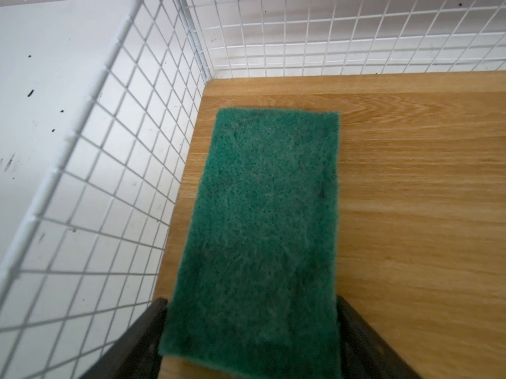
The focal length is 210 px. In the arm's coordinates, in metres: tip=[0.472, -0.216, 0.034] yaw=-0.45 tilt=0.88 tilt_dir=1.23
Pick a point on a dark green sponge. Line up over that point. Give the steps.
Dark green sponge: at (266, 212)
Going straight down, the gripper lands at: (244, 308)
Error right in the picture ≈ 0.011 m
Error up in the picture ≈ 0.037 m
Picture right, in the arm's axes = (cos(yaw), sin(yaw)) = (cos(-0.45), sin(-0.45)) = (0.900, -0.435)
Picture up, in the arm's axes = (-sin(yaw), cos(yaw)) = (0.435, 0.900)
Move = error right * picture right + error up * picture up = 0.011 * (0.900, -0.435) + 0.037 * (0.435, 0.900) = (0.026, 0.029) m
Target = tip + move = (0.472, -0.216) + (0.026, 0.029) = (0.498, -0.187) m
Length of the move = sqrt(0.026^2 + 0.029^2) = 0.039 m
Lined up already (within 0.02 m)? 0.039 >= 0.02, so no
